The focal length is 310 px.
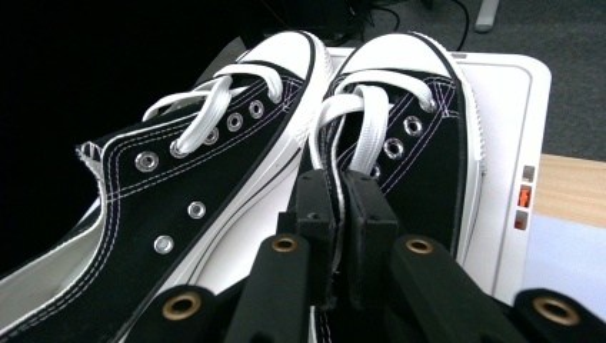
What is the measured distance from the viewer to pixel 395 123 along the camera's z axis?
0.134m

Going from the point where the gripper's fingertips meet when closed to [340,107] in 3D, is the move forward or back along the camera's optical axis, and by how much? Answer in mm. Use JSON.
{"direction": "forward", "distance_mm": 22}

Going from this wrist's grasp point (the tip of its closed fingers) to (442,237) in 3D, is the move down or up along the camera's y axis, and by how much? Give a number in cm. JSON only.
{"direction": "down", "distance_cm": 1.9}

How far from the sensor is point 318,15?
4.692 feet

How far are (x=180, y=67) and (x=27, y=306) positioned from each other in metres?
1.201

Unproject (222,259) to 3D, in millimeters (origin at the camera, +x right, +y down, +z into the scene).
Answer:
(-45, 50, 176)

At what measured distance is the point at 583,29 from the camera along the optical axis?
1.197 metres

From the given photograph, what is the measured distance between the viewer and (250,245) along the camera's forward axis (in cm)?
17.8

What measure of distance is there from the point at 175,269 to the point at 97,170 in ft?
0.187

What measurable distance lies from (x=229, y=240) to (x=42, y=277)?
85 millimetres

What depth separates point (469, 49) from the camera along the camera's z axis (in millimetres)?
1327

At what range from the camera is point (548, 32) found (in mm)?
1241

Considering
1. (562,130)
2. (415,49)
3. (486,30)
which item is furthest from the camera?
(486,30)

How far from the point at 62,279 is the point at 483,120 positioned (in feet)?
0.745

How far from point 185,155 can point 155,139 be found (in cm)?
1.5

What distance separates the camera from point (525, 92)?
17.8 cm

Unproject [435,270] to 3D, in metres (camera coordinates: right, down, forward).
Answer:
(0.027, 0.020, 0.062)

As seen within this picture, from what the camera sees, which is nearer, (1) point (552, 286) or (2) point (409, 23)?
(1) point (552, 286)

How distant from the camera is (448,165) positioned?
0.414 ft

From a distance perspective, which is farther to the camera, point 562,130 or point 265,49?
point 562,130

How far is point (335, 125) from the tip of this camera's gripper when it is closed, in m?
0.037

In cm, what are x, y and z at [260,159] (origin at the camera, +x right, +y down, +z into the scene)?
(-2.3, -0.7, 17.4)

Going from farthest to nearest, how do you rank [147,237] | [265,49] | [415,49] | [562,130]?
[562,130] > [265,49] > [415,49] > [147,237]

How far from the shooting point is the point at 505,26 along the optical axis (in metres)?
1.331

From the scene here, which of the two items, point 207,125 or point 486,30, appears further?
point 486,30

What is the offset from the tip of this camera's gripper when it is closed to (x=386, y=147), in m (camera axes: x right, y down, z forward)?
(0.027, -0.016, 0.020)

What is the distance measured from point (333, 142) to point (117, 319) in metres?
0.120
